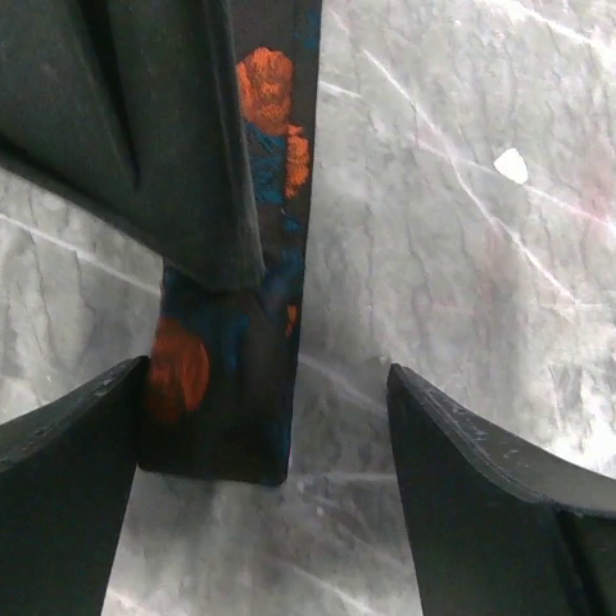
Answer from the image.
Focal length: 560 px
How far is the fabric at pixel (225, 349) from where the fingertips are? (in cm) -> The Euclidean distance from the gripper fingertips to the fabric at pixel (225, 349) is 1.8 centimeters.
